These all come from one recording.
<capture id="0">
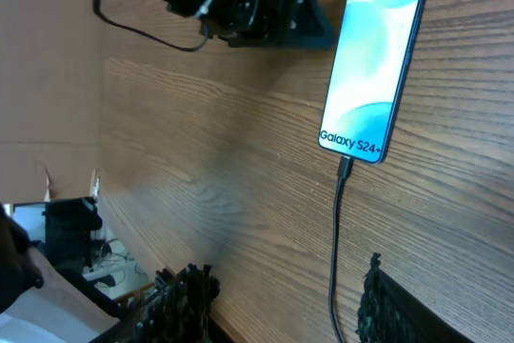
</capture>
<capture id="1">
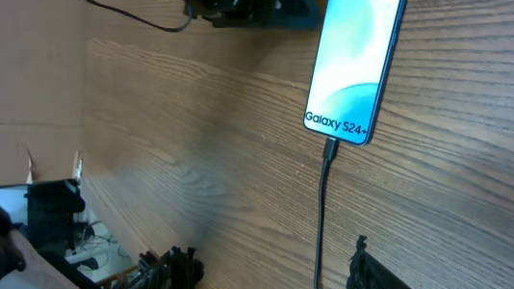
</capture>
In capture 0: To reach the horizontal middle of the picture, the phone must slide left.
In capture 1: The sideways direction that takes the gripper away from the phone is left.
